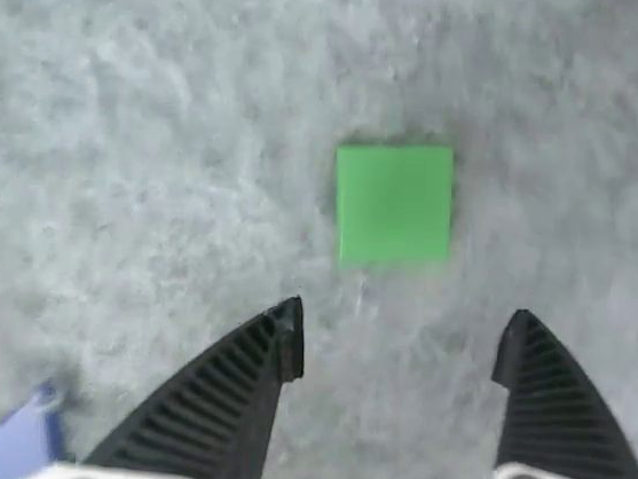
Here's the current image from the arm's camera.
The camera is separated from the surface at <598, 311> by 7.2 in.
The estimated depth of the surface at <575, 329> from the camera is 7.3 in.
The depth of the surface at <92, 216> is 6.6 in.
A string stretched from the surface at <403, 96> to the surface at <598, 311> would measure 4.0 in.
The additional distance from the camera to the surface at <272, 108>, beyond the surface at <183, 458>, is 3.0 in.
The range from the camera to the surface at <403, 96> is 6.2 in.
The surface at <478, 246> appears at a camera distance of 6.8 in.
